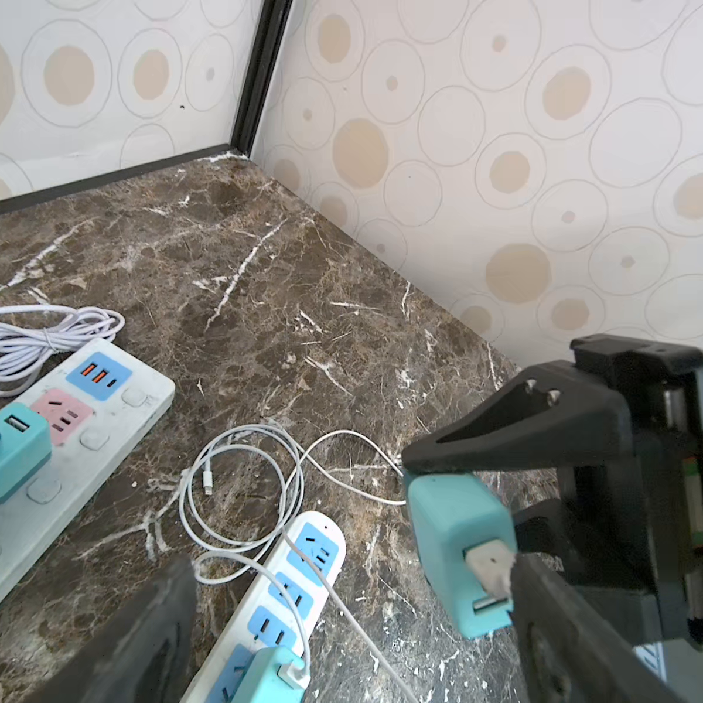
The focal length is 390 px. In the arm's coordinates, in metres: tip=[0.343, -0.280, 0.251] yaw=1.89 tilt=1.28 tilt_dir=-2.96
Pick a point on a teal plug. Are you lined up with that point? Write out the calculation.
Teal plug: at (2, 462)
Going straight down, the gripper lands at: (206, 687)
Error right in the picture ≈ -0.139 m
Error up in the picture ≈ 0.080 m
Picture right, in the arm's axes = (cos(yaw), sin(yaw)) = (cos(1.89), sin(1.89)) = (-0.314, 0.949)
Picture up, in the arm's axes = (-sin(yaw), cos(yaw)) = (-0.949, -0.314)
Move = error right * picture right + error up * picture up = -0.139 * (-0.314, 0.949) + 0.080 * (-0.949, -0.314) = (-0.032, -0.157) m
Target = tip + move = (0.343, -0.280) + (-0.032, -0.157) = (0.311, -0.437) m
Length of the move = sqrt((-0.032)^2 + (-0.157)^2) = 0.160 m
Lined up (within 0.02 m)? 0.160 >= 0.02, so no
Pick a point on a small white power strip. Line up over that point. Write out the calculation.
Small white power strip: at (263, 625)
Going straight down, the gripper lands at: (206, 687)
Error right in the picture ≈ 0.030 m
Error up in the picture ≈ 0.032 m
Picture right, in the arm's axes = (cos(yaw), sin(yaw)) = (cos(1.89), sin(1.89)) = (-0.314, 0.949)
Picture up, in the arm's axes = (-sin(yaw), cos(yaw)) = (-0.949, -0.314)
Move = error right * picture right + error up * picture up = 0.030 * (-0.314, 0.949) + 0.032 * (-0.949, -0.314) = (-0.040, 0.018) m
Target = tip + move = (0.343, -0.280) + (-0.040, 0.018) = (0.303, -0.262) m
Length of the move = sqrt((-0.040)^2 + 0.018^2) = 0.044 m
Lined up before moving (within 0.02 m)? 0.044 >= 0.02, so no
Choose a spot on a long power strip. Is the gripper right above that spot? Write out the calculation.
Long power strip: at (99, 413)
Going straight down, the gripper lands at: (206, 687)
Error right in the picture ≈ -0.119 m
Error up in the picture ≈ 0.147 m
Picture right, in the arm's axes = (cos(yaw), sin(yaw)) = (cos(1.89), sin(1.89)) = (-0.314, 0.949)
Picture up, in the arm's axes = (-sin(yaw), cos(yaw)) = (-0.949, -0.314)
Move = error right * picture right + error up * picture up = -0.119 * (-0.314, 0.949) + 0.147 * (-0.949, -0.314) = (-0.102, -0.159) m
Target = tip + move = (0.343, -0.280) + (-0.102, -0.159) = (0.241, -0.439) m
Length of the move = sqrt((-0.102)^2 + (-0.159)^2) = 0.189 m
Lined up (within 0.02 m)? 0.189 >= 0.02, so no
